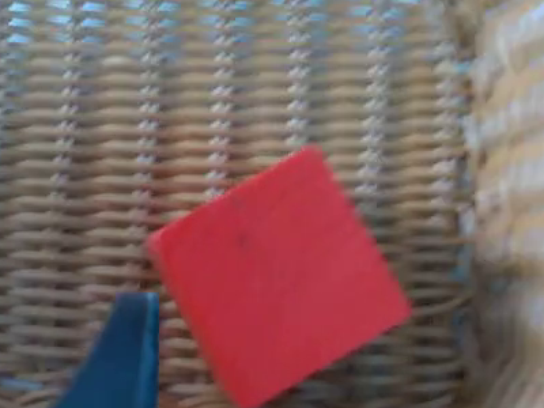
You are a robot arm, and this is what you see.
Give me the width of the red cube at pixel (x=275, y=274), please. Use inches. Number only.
2.0
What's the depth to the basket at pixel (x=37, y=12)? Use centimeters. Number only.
26.9
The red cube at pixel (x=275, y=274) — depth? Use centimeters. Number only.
20.5
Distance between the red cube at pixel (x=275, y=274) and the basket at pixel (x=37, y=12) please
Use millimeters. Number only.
119
